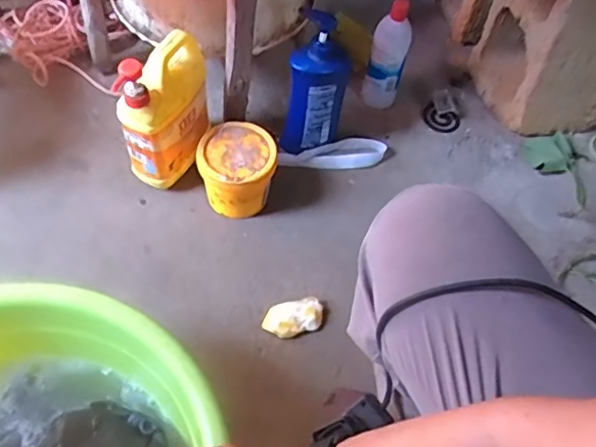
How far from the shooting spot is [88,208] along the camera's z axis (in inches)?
34.92

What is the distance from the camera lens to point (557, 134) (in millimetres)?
996

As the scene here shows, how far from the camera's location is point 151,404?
26.61 inches

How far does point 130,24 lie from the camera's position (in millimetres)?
896

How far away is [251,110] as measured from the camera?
1044mm

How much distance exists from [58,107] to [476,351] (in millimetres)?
835

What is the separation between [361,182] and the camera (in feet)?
3.108

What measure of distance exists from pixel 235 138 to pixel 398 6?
313 millimetres

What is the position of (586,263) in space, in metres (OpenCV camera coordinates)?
(0.434, 0.060, 0.885)

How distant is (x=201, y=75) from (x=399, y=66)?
32.8cm

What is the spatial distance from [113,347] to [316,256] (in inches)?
13.07

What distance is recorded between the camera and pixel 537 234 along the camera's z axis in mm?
937

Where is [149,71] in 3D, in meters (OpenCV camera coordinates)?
(-0.199, -0.205, 0.781)

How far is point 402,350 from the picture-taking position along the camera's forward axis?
0.425 metres

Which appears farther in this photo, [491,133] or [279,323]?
[491,133]

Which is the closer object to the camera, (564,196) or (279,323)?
(279,323)

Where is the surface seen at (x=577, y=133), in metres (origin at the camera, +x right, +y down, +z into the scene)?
(0.481, -0.155, 1.001)

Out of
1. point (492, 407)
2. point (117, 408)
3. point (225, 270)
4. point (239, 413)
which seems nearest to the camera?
point (492, 407)

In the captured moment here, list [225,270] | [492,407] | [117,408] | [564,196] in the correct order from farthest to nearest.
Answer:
[564,196] → [225,270] → [117,408] → [492,407]

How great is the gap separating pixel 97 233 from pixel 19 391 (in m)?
0.263

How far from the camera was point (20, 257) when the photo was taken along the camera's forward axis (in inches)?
32.75

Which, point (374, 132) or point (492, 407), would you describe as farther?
point (374, 132)

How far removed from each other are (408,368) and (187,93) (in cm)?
53.0
